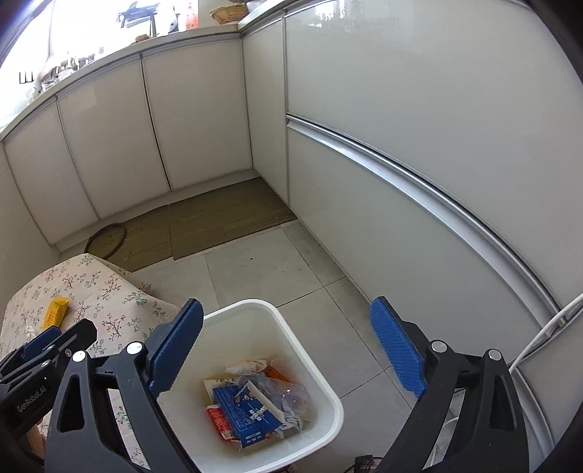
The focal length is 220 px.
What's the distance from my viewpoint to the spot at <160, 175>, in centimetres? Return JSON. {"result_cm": 84.2}
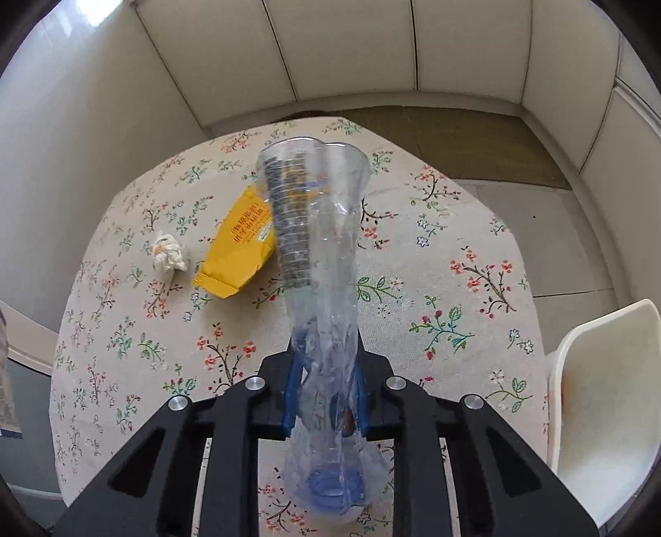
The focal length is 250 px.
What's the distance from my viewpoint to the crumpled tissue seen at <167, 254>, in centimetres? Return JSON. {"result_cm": 19.9}
